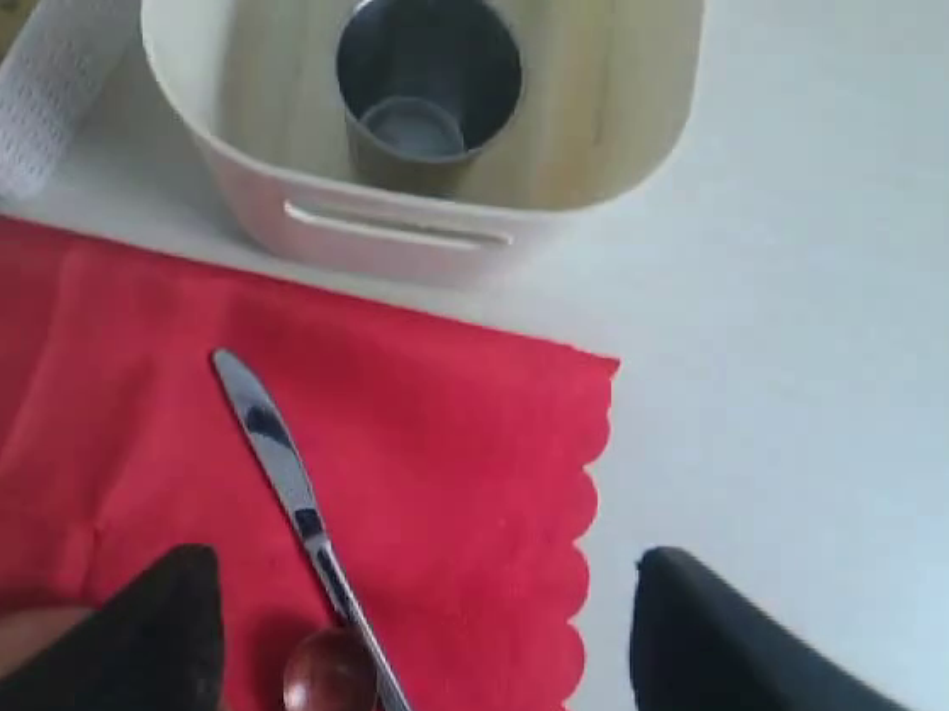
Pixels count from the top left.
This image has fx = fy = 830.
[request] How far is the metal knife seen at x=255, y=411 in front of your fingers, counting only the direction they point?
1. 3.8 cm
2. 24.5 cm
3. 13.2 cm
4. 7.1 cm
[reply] 2. 24.5 cm
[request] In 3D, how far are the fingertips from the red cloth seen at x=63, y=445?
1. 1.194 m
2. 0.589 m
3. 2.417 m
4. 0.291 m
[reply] 4. 0.291 m
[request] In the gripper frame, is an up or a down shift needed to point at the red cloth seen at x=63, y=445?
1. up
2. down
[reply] 2. down
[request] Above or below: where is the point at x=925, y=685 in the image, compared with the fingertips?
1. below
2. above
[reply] 1. below
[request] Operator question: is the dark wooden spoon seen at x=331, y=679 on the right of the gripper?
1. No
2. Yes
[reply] 1. No
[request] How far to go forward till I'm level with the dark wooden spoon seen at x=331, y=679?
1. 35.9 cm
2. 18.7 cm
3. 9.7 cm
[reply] 2. 18.7 cm
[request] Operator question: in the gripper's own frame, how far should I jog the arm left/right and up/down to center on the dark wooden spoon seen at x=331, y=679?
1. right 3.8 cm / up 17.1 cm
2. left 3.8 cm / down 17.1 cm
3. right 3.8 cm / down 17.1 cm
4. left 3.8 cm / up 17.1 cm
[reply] 2. left 3.8 cm / down 17.1 cm
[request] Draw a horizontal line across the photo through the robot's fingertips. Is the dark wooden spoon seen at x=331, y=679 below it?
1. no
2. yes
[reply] 2. yes
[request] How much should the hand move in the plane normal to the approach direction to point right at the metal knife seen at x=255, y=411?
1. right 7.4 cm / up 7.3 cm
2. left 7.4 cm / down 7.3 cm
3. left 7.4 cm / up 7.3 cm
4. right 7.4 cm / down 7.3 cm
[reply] 2. left 7.4 cm / down 7.3 cm
